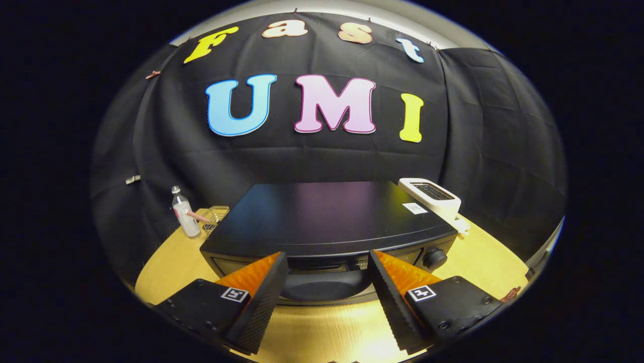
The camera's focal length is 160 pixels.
Need the farther of the spot at column 200, row 209 and the spot at column 252, row 212 from the camera.
A: the spot at column 252, row 212
B: the spot at column 200, row 209
B: the spot at column 200, row 209
From where this photo was taken, how far away is the spot at column 394, row 91?
A: 63 centimeters
B: 40 centimeters
C: 157 centimeters
D: 99 centimeters
A: 63 centimeters
How far off is the spot at column 268, row 182 from whoever took this picture?
A: 31 centimeters
B: 66 centimeters
B: 66 centimeters
